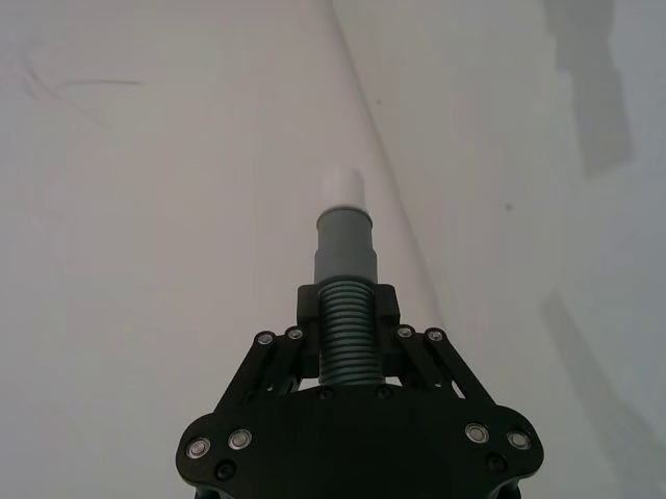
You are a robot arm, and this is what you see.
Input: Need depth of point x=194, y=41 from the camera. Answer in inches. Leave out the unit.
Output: 21.0
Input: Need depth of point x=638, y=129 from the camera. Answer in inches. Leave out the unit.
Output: 7.7
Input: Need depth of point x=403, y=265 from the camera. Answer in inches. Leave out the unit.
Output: 17.0
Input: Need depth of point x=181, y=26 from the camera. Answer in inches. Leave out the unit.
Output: 21.1
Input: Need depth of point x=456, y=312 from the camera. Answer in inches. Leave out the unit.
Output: 13.6
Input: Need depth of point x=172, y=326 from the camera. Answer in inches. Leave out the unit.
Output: 16.3
